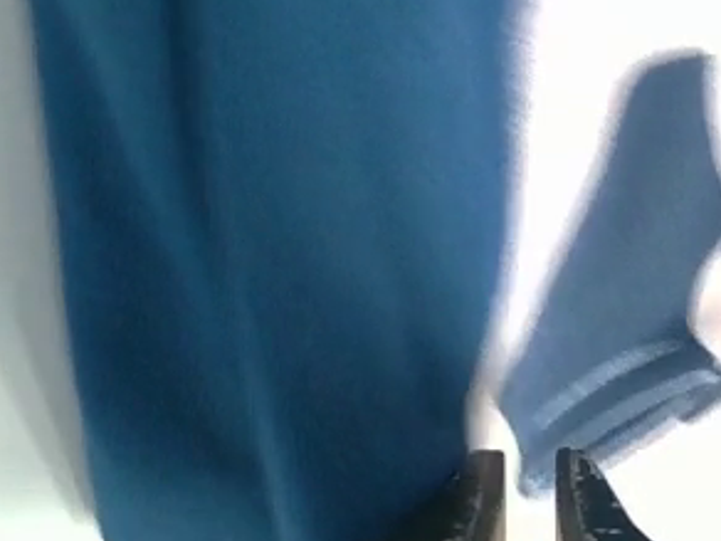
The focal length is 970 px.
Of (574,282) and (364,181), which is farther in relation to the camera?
(574,282)

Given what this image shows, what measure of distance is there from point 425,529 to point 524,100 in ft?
0.241

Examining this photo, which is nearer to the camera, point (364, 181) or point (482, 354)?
point (364, 181)

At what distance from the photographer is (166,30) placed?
0.364 feet

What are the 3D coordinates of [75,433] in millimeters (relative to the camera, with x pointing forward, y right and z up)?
(132, -37, -21)

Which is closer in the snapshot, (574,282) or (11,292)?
(11,292)

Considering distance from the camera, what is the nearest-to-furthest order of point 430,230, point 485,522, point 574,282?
point 485,522 → point 430,230 → point 574,282

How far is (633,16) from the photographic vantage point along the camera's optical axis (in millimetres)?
161

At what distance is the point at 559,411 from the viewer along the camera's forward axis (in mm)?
182

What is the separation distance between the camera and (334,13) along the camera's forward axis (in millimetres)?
117

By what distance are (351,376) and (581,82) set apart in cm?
6.3

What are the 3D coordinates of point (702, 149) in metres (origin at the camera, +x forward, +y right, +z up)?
(0.185, 0.067, 0.024)

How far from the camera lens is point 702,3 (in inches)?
6.71

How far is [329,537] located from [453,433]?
26 millimetres

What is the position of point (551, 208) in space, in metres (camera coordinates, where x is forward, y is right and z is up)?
(0.163, 0.033, 0.011)

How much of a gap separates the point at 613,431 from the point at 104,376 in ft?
0.353

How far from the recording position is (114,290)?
0.407ft

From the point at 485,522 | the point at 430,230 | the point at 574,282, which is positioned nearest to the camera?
the point at 485,522

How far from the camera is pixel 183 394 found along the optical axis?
0.435 feet

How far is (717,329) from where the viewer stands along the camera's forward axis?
210 millimetres

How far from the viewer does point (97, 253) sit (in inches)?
4.77

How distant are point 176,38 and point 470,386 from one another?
73 millimetres

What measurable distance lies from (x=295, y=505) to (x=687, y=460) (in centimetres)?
14.2
